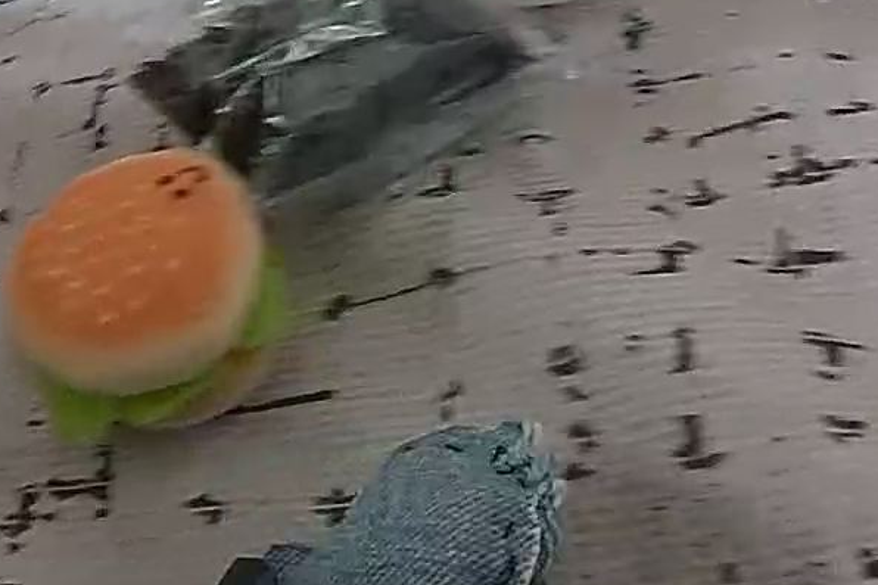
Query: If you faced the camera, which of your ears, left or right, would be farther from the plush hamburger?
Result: Left.
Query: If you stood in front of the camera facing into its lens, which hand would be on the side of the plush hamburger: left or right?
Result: Right.
